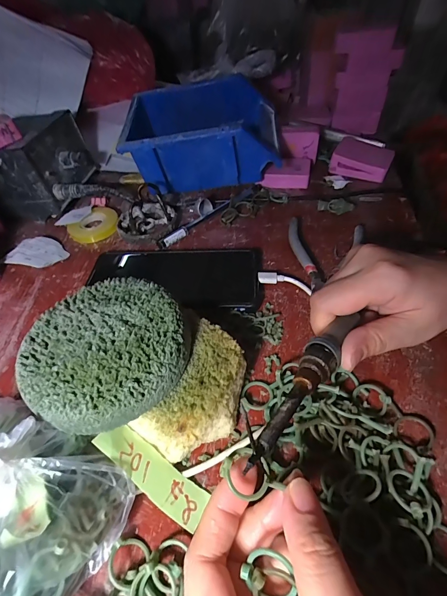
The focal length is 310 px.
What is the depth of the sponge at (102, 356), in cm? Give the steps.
Endpoints: (15, 359), (187, 359)
Real size ≈ 10.7 cm
Apparent size = 187 - 15 = 172 px
Distance = focal length · real size / apparent size = 310 · 10.7 / 172 = 19.3 cm
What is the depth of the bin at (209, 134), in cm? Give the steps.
Endpoints: (116, 147), (279, 147)
Real size ≈ 20.2 cm
Apparent size = 279 - 116 = 163 px
Distance = focal length · real size / apparent size = 310 · 20.2 / 163 = 38.4 cm
